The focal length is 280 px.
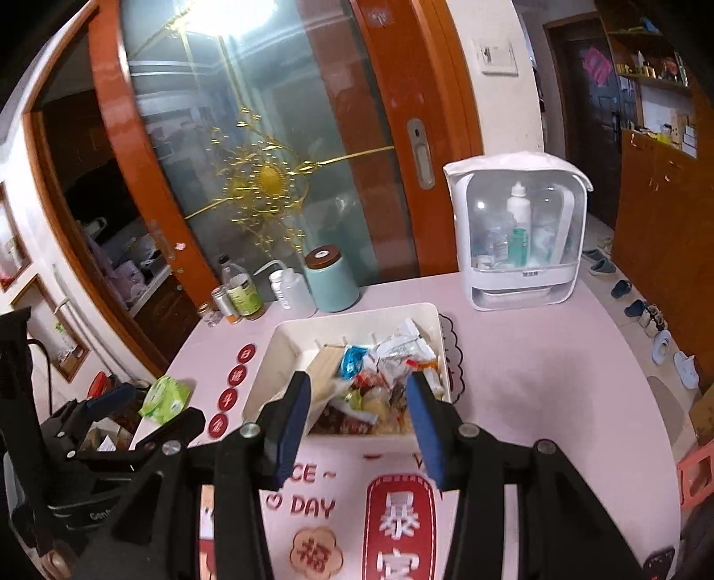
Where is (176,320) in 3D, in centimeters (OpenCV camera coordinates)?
(-112.7, 8.3, 143.0)

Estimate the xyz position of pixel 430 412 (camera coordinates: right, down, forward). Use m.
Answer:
(0.025, 0.037, 0.087)

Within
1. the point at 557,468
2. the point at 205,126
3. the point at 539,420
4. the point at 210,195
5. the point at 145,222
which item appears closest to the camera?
the point at 557,468

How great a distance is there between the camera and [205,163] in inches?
21.62

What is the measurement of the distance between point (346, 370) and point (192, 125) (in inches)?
27.32

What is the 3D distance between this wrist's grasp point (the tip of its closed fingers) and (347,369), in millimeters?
365

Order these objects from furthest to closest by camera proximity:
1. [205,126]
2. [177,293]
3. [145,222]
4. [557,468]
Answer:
[177,293] > [145,222] > [205,126] > [557,468]

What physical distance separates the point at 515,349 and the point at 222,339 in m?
0.718

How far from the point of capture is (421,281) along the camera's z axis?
663 millimetres

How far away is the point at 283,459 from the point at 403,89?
0.604 m

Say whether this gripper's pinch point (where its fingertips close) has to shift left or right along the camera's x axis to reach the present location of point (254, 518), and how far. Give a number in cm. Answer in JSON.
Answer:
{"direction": "left", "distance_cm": 2.5}

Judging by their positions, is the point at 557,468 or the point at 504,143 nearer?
the point at 557,468

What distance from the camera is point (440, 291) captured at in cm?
61.7

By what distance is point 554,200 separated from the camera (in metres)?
0.361

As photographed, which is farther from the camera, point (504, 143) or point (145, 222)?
point (145, 222)

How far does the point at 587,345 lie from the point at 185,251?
104.4 cm

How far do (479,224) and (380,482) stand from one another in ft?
1.439

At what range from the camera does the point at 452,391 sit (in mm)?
417

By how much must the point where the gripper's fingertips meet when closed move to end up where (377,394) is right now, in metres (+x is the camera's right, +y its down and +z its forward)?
(0.029, 0.098, 0.275)

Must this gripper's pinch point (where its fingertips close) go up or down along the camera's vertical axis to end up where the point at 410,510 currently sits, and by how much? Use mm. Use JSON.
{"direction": "down", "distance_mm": 238}

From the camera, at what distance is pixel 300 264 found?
2.405 feet

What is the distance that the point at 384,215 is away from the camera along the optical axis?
632mm

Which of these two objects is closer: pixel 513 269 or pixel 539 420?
pixel 539 420

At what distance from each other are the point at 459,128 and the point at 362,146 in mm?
214

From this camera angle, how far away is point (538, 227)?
40.5cm

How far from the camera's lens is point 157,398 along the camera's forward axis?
1.631 feet

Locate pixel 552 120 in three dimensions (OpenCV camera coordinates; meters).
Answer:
(2.100, -2.014, 1.843)
